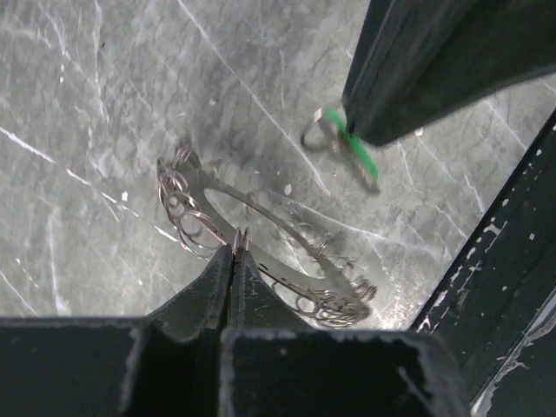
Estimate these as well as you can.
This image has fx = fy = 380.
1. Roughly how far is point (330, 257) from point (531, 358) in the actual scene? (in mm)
Roughly 156 millimeters.
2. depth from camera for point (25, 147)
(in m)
I'd say 0.330 meters.
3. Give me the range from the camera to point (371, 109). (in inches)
Looks like 3.0 inches.
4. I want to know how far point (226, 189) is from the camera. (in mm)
About 306 millimeters.
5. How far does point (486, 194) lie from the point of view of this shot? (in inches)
Looks like 11.1 inches.
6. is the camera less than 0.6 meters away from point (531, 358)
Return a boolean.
true
